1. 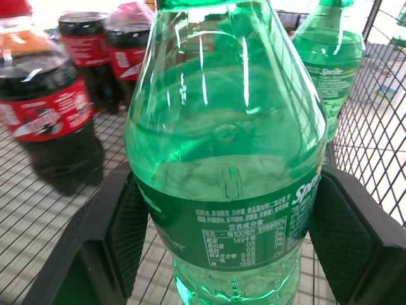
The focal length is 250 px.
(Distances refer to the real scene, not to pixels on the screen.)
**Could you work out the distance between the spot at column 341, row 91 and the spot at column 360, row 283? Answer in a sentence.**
Measured in 3D, the distance from the spot at column 341, row 91 to the spot at column 360, row 283 is 18.8 cm.

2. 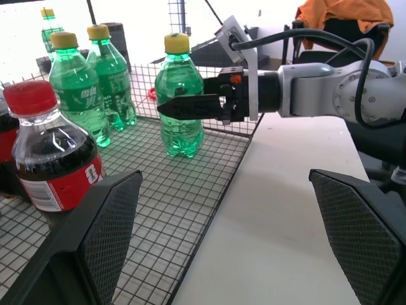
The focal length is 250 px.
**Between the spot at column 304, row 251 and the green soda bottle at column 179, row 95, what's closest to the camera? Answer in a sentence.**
Of the spot at column 304, row 251 and the green soda bottle at column 179, row 95, nearest the camera position is the spot at column 304, row 251.

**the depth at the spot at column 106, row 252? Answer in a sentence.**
The distance from the camera to the spot at column 106, row 252 comes out to 6.9 cm.

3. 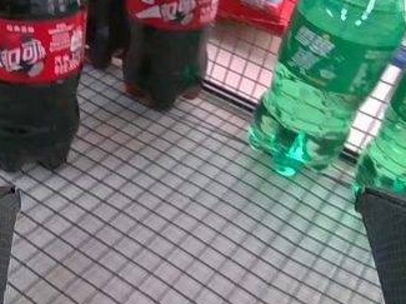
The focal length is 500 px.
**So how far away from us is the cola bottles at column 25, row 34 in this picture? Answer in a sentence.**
The depth of the cola bottles at column 25, row 34 is 22.9 cm.

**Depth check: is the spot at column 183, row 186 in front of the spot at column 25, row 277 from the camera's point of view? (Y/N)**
N

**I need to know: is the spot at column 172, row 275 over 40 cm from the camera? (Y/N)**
N

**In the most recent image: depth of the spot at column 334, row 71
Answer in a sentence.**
From where the picture was taken, the spot at column 334, row 71 is about 28.4 cm away.

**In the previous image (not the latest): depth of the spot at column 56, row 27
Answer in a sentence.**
The depth of the spot at column 56, row 27 is 64.9 cm.

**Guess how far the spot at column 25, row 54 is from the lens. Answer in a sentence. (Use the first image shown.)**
The depth at the spot at column 25, row 54 is 16.7 cm.

